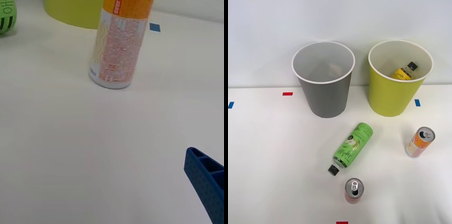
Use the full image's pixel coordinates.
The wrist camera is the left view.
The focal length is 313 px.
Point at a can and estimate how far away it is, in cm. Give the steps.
Location: (122, 27)
Opposite edges: (99, 21), (144, 31)
Size in pixels = √((144 - 99)² + (31 - 21)²) = 46 px
True size ≈ 4.9 cm
Depth = focal length × true size / size in pixels = 313 × 4.9 / 46 = 33.3 cm
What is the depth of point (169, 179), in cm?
25.5
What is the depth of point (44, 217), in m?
0.210
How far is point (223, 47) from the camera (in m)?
0.531
